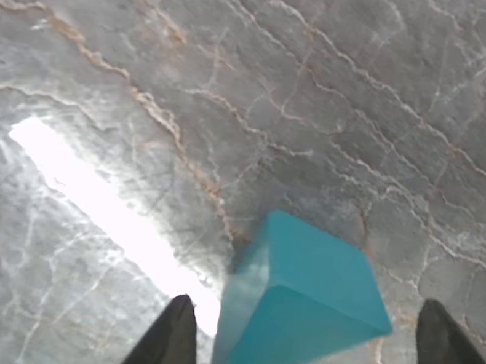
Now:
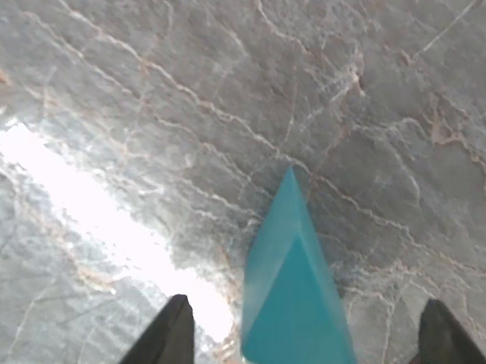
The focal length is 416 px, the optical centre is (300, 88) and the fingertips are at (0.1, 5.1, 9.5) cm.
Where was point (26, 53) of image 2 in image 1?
[204, 13]
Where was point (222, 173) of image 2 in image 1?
[368, 139]
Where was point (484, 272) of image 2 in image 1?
out of view
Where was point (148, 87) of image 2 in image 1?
[311, 52]
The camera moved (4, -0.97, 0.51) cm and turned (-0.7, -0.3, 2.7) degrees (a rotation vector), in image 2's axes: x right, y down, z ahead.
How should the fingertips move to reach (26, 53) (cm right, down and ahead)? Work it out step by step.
In image 1: (204, 13)
Lens distortion: small
With the camera's turn undone = (204, 13) rotated by (0.7, 0.3, -2.7) degrees = (203, 12)
Parallax in x = 203 - 26 = 177 px
Pixels from centre = 203 - 300 = -97 px
Depth = (focal length * move right - pixels from centre * move ahead) / parallax = (416 * 4 - (-97) * 0.51) / 177 = (1664 - (-49.47)) / 177 = 1713.47 / 177 = 9.7 cm
Right of the camera = (x - centre x) * depth / focal length = (26 - 300) * 9.7 / 416 = -6.4 cm
Down from the camera = (y - centre y) * depth / focal length = (53 - 88) * 9.7 / 416 = -0.8 cm
From the fingertips = (right, down, depth) - fingertips = (-6.4, -0.8, 9.7) - (0.1, 5.1, 9.5) = (-6.5, -5.9, 0.2) cm
Between the fingers? no
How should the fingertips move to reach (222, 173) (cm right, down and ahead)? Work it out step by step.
In image 1: (368, 139)
Lens distortion: small
With the camera's turn undone = (368, 139) rotated by (0.7, 0.3, -2.7) degrees = (372, 131)
Parallax in x = 372 - 222 = 150 px
Pixels from centre = 372 - 300 = 72 px
Depth = (focal length * move right - pixels from centre * move ahead) / parallax = (416 * 4 - 72 * 0.51) / 150 = (1664 - 36.72) / 150 = 1627.28 / 150 = 10.8 cm
Right of the camera = (x - centre x) * depth / focal length = (222 - 300) * 10.8 / 416 = -2.0 cm
Down from the camera = (y - centre y) * depth / focal length = (173 - 88) * 10.8 / 416 = 2.2 cm
From the fingertips = (right, down, depth) - fingertips = (-2.0, 2.2, 10.8) - (0.1, 5.1, 9.5) = (-2.1, -2.9, 1.3) cm
Between the fingers? no
